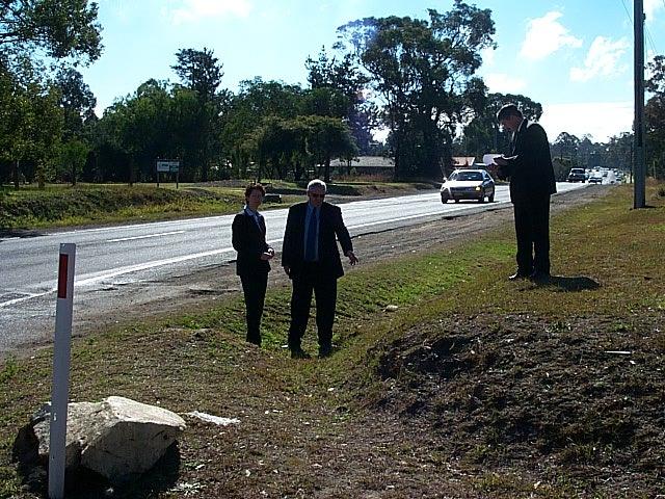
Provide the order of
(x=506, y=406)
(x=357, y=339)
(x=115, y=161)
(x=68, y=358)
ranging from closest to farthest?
(x=68, y=358), (x=506, y=406), (x=357, y=339), (x=115, y=161)

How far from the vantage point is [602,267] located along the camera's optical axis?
34.8 ft

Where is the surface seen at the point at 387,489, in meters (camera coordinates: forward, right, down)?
(4.82, 0.28, 1.24)

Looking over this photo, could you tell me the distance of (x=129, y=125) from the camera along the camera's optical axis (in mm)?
72500

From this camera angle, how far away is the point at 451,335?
6.91 m

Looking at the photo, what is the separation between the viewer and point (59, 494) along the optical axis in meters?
4.72

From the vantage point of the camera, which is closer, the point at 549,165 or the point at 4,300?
the point at 549,165

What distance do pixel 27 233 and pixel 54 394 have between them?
73.8 feet

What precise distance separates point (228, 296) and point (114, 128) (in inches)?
2578

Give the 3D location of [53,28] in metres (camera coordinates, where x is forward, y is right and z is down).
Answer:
(32.16, -9.60, -7.60)

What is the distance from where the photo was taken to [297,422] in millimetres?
6242

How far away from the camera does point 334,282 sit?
386 inches

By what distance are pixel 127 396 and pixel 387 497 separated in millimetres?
2376

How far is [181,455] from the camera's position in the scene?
525cm

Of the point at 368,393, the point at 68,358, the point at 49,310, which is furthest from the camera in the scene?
the point at 49,310

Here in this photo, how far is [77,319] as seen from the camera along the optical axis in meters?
11.1

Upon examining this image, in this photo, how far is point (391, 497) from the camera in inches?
185

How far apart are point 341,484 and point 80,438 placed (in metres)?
1.40

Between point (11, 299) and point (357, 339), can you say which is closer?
point (357, 339)

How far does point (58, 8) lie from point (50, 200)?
260 inches

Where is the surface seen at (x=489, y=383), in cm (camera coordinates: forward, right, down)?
(595, 100, 85)

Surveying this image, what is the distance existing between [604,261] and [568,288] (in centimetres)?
288

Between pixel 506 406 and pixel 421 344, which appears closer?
pixel 506 406
